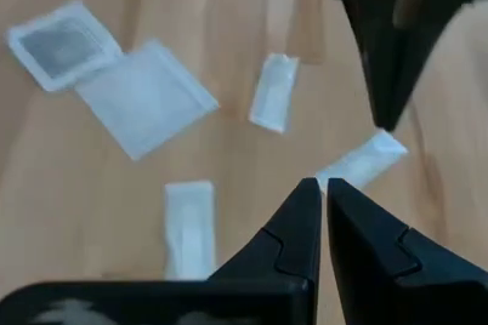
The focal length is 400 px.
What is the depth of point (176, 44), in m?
0.260
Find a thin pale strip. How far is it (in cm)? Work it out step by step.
Pixel: (189, 207)
Opposite edges: (165, 230), (214, 230)
Size in pixels = 214 - 165 = 49 px
True size ~ 2.4 cm
Depth = focal length * true size / size in pixels = 400 * 2.4 / 49 = 19.6 cm
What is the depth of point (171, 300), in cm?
3.5
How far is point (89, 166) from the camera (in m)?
0.210
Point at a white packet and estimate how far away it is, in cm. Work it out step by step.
Pixel: (370, 159)
Opposite edges: (351, 150), (371, 180)
Size in pixels = sqrt((371 - 351)**2 + (180 - 150)**2) = 36 px
True size ~ 2.2 cm
Depth = focal length * true size / size in pixels = 400 * 2.2 / 36 = 24.4 cm
